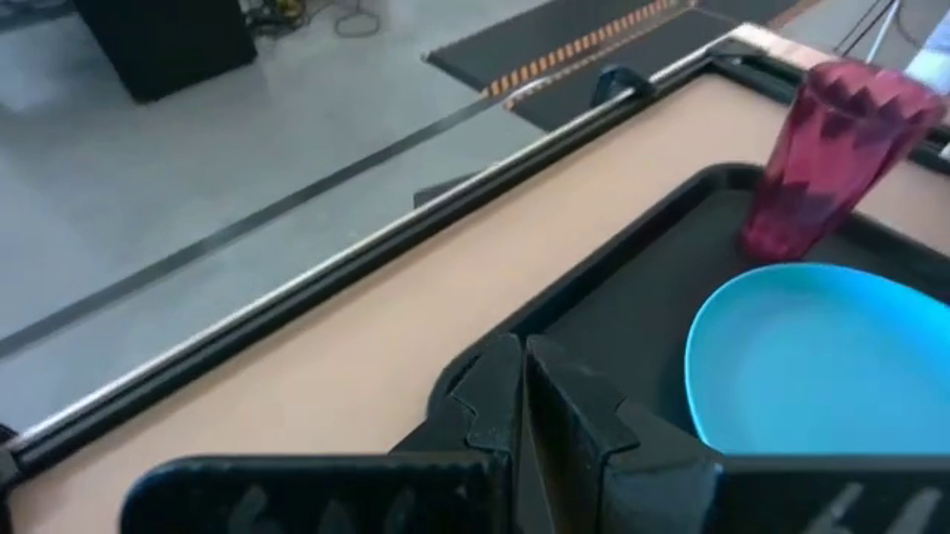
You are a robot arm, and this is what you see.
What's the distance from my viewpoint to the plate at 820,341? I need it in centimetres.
38.8 centimetres
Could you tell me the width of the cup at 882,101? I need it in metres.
0.086 metres
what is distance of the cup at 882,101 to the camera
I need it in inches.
13.6 inches
